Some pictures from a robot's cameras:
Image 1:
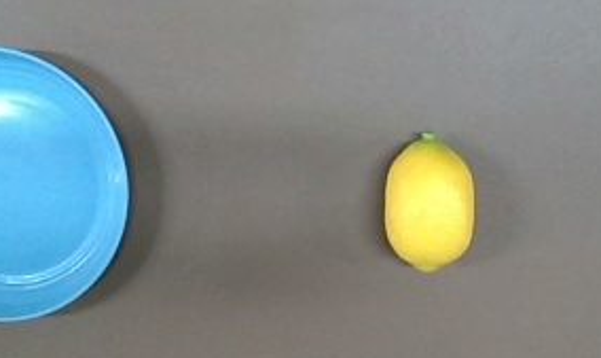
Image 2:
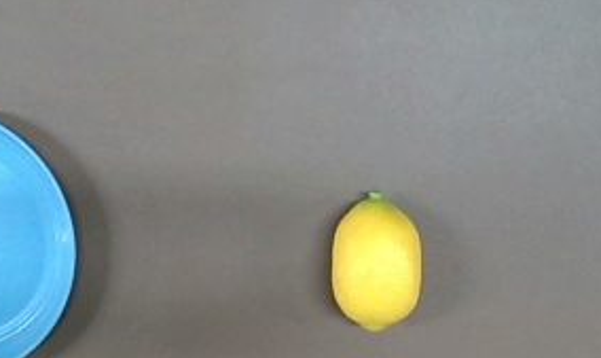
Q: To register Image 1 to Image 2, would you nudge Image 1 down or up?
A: down
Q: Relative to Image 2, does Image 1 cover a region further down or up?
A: down
